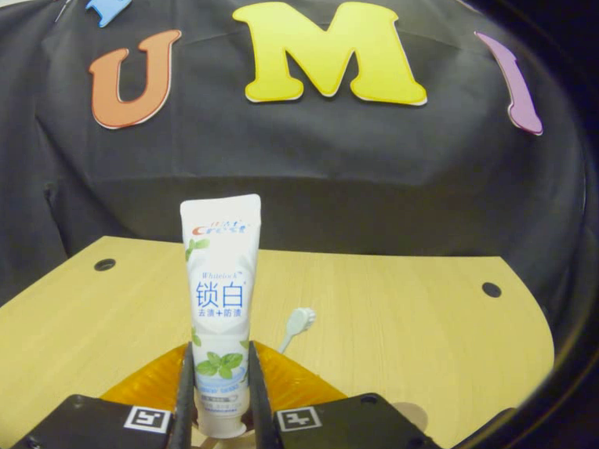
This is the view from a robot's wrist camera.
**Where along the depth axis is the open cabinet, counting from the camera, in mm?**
No open cabinet visible

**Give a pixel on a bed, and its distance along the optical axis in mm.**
No bed in view

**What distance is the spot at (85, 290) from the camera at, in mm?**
373

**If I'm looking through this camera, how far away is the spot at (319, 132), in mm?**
475

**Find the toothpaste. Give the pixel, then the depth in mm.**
(220, 291), 106 mm

